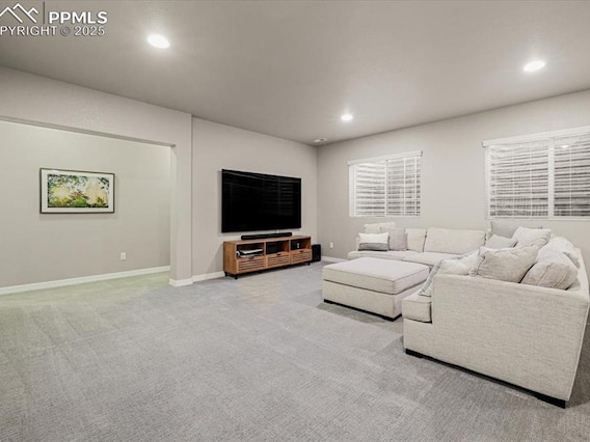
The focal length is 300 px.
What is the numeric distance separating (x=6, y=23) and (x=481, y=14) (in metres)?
3.81

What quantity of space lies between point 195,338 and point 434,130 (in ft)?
15.8

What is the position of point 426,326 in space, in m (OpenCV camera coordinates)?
(1.00, 0.80, 2.19)

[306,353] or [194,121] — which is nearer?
[306,353]

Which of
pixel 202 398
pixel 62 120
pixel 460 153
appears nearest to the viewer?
pixel 202 398

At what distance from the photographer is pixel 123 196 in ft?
17.8

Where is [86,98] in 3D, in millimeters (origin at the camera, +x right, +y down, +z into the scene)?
(-2559, -1520, 3785)

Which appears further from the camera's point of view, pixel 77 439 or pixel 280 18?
pixel 280 18

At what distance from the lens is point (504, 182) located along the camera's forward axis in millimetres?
4287

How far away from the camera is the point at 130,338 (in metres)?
2.75

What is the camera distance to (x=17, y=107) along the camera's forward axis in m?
3.35

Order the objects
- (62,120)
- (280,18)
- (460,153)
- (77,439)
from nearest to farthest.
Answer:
(77,439), (280,18), (62,120), (460,153)

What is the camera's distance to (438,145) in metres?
4.96

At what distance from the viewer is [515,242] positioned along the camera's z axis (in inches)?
135

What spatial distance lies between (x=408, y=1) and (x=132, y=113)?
3681 mm

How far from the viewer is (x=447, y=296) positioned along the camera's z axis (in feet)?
6.76

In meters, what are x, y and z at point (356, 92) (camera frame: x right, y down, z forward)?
(0.81, -1.67, 3.80)

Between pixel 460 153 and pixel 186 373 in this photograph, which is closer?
pixel 186 373

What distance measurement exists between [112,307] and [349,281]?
2.84 meters

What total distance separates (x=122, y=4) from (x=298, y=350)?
9.72ft

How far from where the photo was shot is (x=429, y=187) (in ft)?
16.8

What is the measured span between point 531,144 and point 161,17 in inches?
187

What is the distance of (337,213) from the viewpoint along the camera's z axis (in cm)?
661
